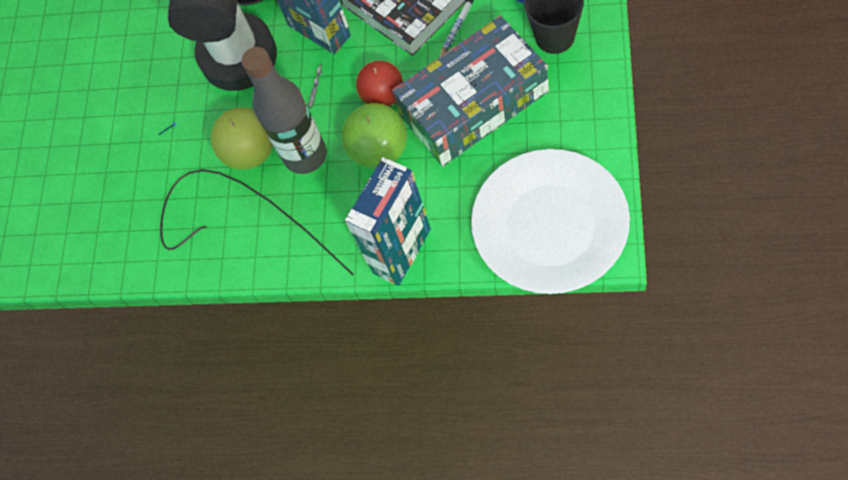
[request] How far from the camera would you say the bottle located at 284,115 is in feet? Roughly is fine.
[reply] 4
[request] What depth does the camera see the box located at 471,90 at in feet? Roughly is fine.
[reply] 4
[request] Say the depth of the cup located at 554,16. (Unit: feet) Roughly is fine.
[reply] 5
